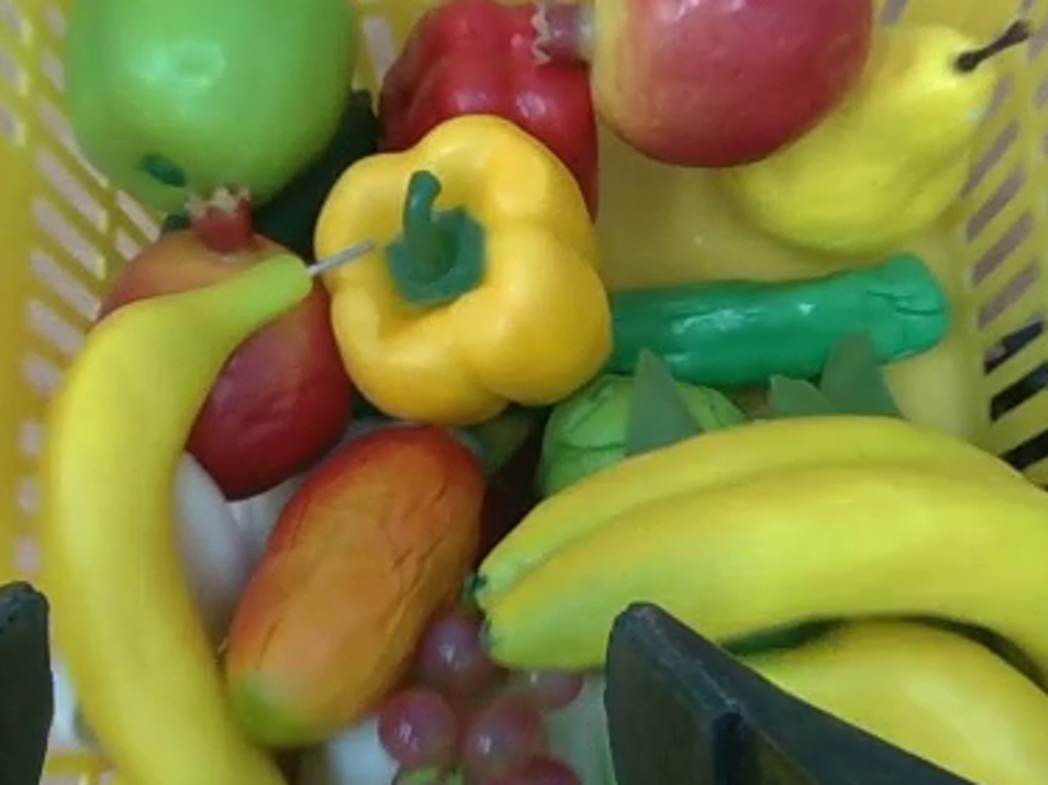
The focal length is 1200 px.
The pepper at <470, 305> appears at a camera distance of 292 mm.
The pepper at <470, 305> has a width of 67 mm.
